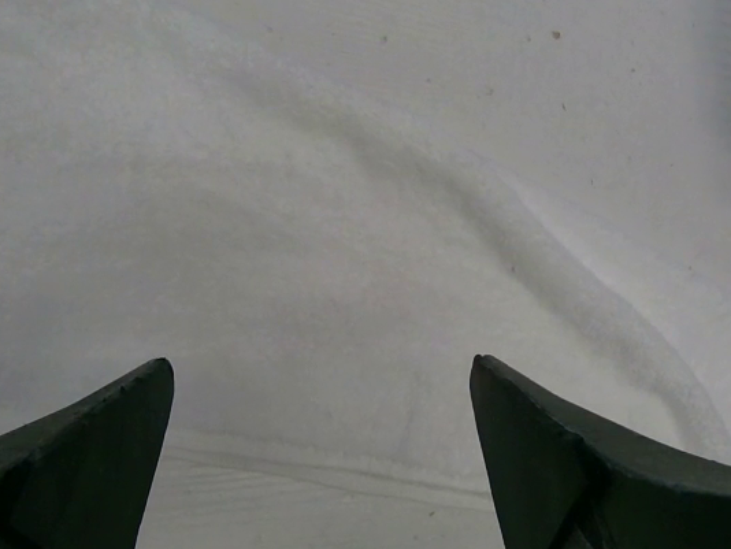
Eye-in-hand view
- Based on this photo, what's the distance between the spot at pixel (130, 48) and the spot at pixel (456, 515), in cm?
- roughly 30.4 centimeters
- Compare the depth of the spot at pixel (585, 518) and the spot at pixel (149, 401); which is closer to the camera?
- the spot at pixel (585, 518)
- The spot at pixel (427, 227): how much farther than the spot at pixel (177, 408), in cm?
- roughly 5.6 centimeters
